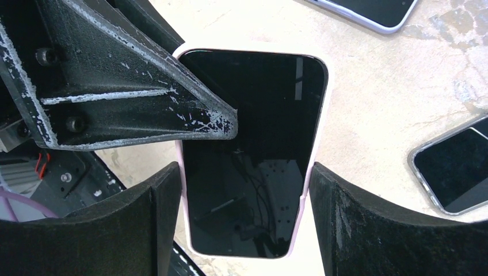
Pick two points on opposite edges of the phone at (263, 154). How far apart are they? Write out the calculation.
True size ≈ 7.1 cm
Edge pixels: (179, 151), (313, 157)
Size in pixels = √((313 − 179)² + (157 − 151)²) = 134 px
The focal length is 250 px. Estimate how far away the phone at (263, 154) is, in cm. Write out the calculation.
Depth = focal length × true size ÷ size in pixels = 250 × 7.1 ÷ 134 = 13.2 cm
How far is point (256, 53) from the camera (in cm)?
10.9
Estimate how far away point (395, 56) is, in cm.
25.8
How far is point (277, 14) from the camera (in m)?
0.285
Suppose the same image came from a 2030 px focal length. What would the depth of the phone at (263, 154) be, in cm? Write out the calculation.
Depth = focal length × true size ÷ size in pixels = 2030 × 7.1 ÷ 134 = 107.6 cm
